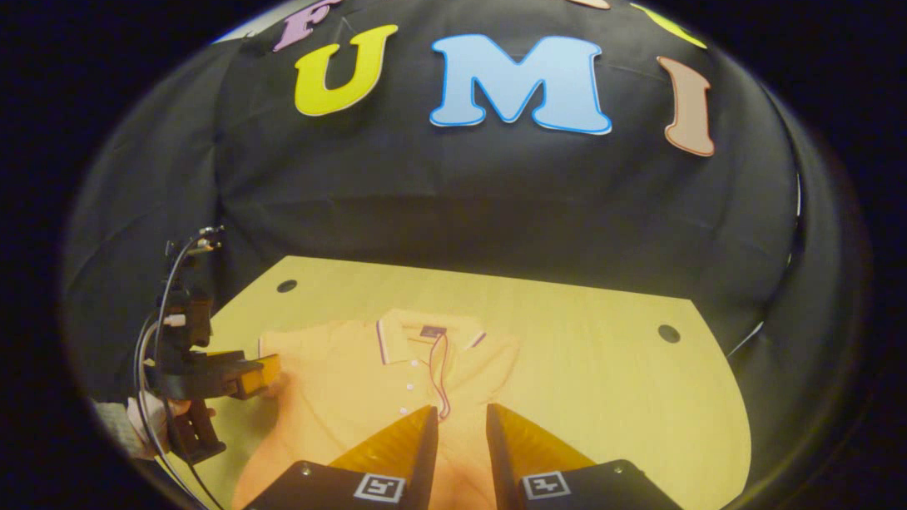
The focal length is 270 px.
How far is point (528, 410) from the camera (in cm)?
30.6
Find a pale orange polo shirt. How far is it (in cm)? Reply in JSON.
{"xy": [369, 371], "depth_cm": 35.8}
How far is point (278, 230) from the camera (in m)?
0.65
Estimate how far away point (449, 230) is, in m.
0.58
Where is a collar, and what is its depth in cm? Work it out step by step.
Pixel: (465, 334)
Endpoints: (377, 338), (478, 322)
Size in pixels = √((478 - 377)² + (338 - 322)²) = 102 px
True size ≈ 17.8 cm
Distance = focal length × true size / size in pixels = 270 × 17.8 / 102 = 47.1 cm
